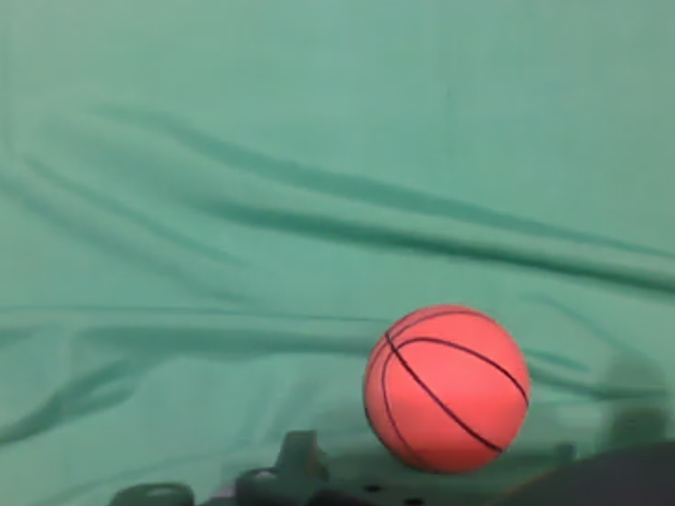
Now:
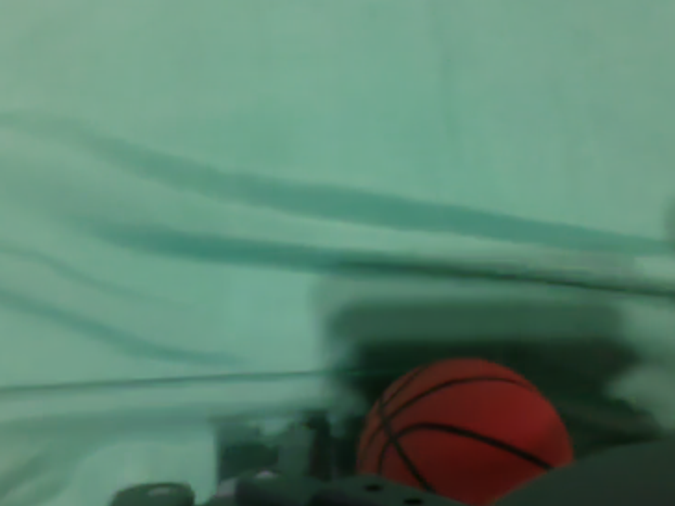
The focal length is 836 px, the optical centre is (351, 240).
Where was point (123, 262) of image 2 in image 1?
[194, 221]
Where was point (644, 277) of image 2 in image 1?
[593, 263]
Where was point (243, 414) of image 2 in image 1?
[279, 343]
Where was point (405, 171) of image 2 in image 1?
[413, 170]
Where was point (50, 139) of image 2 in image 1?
[147, 126]
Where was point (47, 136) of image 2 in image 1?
[145, 123]
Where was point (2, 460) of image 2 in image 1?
[90, 362]
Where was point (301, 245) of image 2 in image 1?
[330, 219]
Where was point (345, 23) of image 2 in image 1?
[375, 58]
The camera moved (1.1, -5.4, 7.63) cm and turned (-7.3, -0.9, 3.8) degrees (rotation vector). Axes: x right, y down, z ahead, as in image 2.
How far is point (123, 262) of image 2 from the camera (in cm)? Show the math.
Match in image 1: (194, 221)
Lens distortion: small
With the camera's turn undone = (194, 221) rotated by (7.3, 0.9, -3.8) degrees = (202, 124)
Parallax in y = 124 - 262 = -138 px
Pixels from centre = 124 - 240 = -116 px
Depth = (focal length * move down - pixels from centre * move ahead) / parallax = (836 * (-5.4) - (-116) * 7.63) / (-138) = (-4514.4 - (-885.08)) / (-138) = -3629.32 / (-138) = 26.3 cm
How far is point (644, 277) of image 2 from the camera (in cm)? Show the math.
Match in image 1: (593, 263)
Lens distortion: small
With the camera's turn undone = (593, 263) rotated by (7.3, 0.9, -3.8) degrees = (606, 139)
Parallax in y = 139 - 277 = -138 px
Pixels from centre = 139 - 240 = -101 px
Depth = (focal length * move down - pixels from centre * move ahead) / parallax = (836 * (-5.4) - (-101) * 7.63) / (-138) = (-4514.4 - (-770.63)) / (-138) = -3743.77 / (-138) = 27.1 cm
